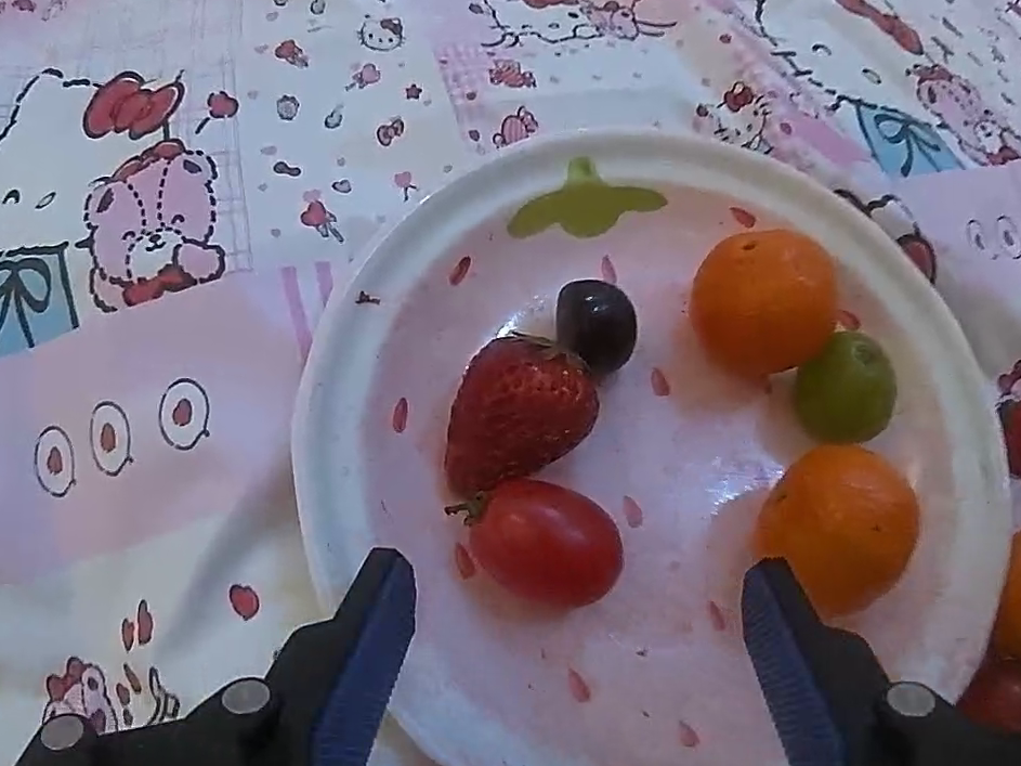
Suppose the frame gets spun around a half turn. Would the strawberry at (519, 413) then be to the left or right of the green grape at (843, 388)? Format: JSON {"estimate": "right"}
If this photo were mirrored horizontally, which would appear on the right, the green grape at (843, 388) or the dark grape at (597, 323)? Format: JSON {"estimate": "the dark grape"}
